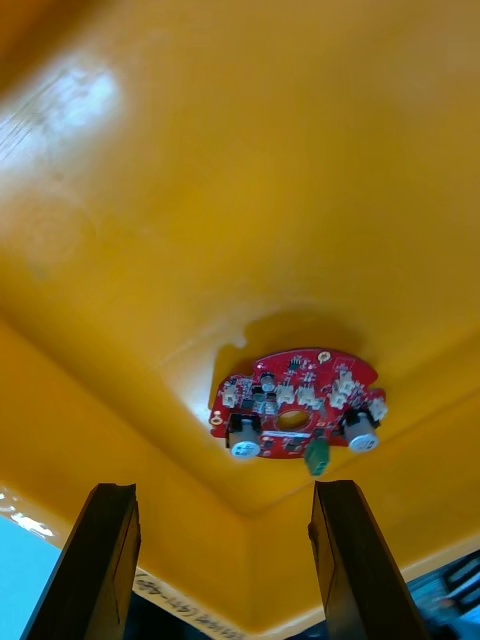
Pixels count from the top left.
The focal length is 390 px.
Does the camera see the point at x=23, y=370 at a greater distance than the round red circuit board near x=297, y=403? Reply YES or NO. NO.
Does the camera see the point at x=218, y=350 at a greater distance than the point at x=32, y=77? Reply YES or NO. YES.
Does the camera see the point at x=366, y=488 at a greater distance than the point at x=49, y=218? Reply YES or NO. YES.
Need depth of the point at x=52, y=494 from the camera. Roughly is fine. 157 millimeters.
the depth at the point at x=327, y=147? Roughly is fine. 159 millimeters.
